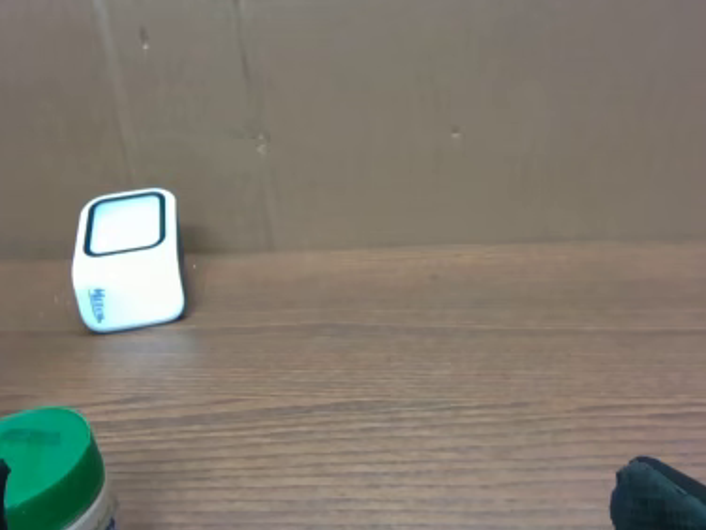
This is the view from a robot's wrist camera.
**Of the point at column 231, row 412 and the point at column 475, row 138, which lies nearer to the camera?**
the point at column 231, row 412

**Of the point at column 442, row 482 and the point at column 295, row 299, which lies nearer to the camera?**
the point at column 442, row 482

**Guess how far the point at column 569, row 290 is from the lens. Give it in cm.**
52.7 centimetres

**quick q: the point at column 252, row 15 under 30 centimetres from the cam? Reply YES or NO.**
NO

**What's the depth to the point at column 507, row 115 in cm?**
57.1 centimetres

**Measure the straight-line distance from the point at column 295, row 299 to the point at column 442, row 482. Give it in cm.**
24.9 centimetres

